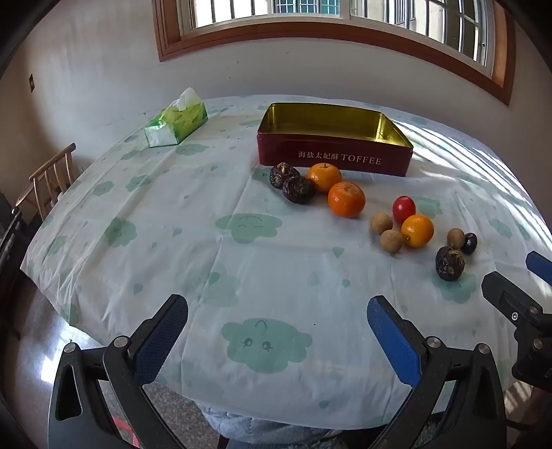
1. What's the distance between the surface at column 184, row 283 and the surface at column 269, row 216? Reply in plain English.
The Euclidean distance from the surface at column 184, row 283 to the surface at column 269, row 216 measures 11.5 cm.
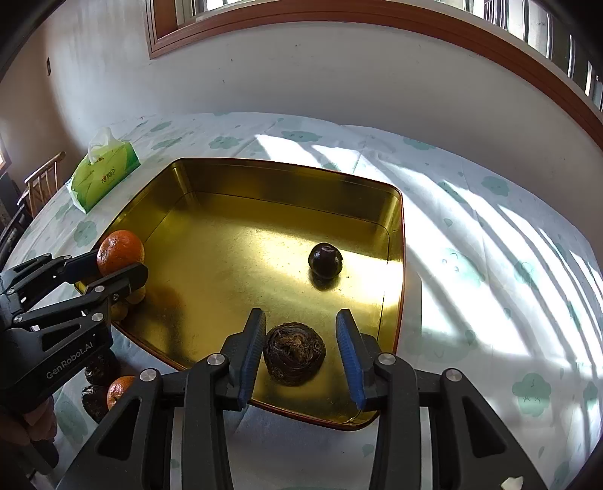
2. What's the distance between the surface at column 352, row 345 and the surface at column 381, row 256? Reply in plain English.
The Euclidean distance from the surface at column 352, row 345 to the surface at column 381, row 256 measures 12.4 cm.
